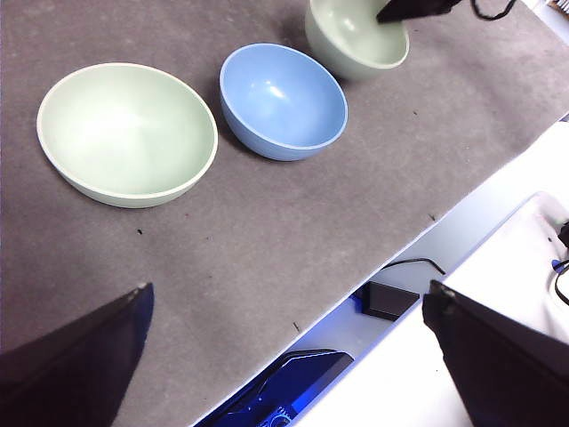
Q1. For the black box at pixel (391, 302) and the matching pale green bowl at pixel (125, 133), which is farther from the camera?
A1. black box

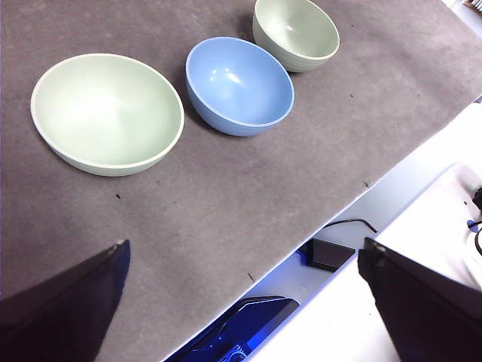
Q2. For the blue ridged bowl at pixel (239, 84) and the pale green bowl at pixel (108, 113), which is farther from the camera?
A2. blue ridged bowl

